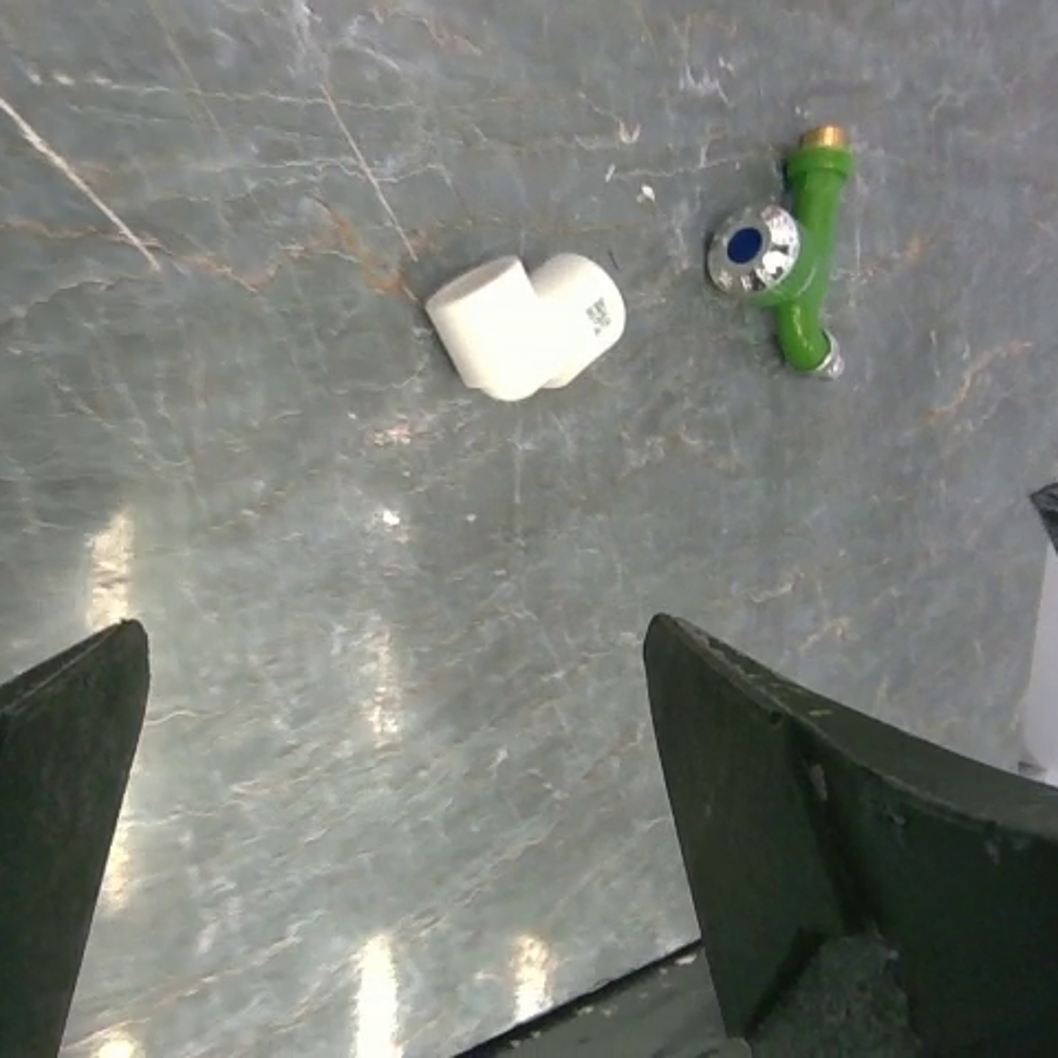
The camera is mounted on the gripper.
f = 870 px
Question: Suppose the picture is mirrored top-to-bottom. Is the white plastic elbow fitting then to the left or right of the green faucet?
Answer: left

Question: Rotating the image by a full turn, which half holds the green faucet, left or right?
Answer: right

